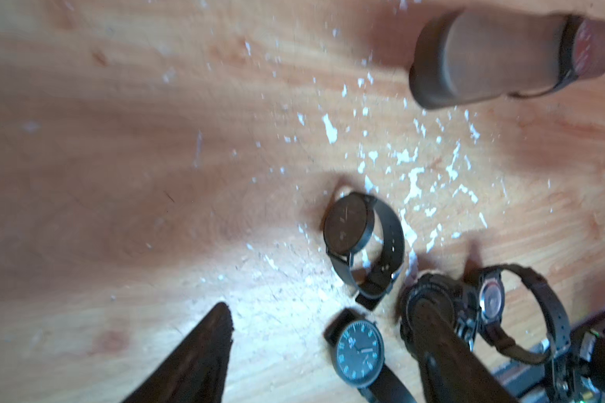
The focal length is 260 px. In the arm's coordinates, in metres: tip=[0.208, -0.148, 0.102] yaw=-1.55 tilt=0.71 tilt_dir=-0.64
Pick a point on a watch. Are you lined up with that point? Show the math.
Watch: at (351, 215)
Spot straight below the gripper: (258, 258)
Offset right in the picture ≈ 0.056 m
Offset up in the picture ≈ 0.026 m
Picture right, in the arm's axes = (cos(yaw), sin(yaw)) = (cos(-1.55), sin(-1.55)) = (0.021, -1.000)
Picture up, in the arm's axes = (-sin(yaw), cos(yaw)) = (1.000, 0.021)
Move = offset right × picture right + offset up × picture up = 0.056 × (0.021, -1.000) + 0.026 × (1.000, 0.021) = (0.027, -0.055) m
Goal = tip + move = (0.208, -0.148) + (0.027, -0.055) = (0.235, -0.203) m
Length of the move = √(0.027² + (-0.055)²) = 0.061 m
Lined up (within 0.02 m)? 0.061 ≥ 0.02, so no
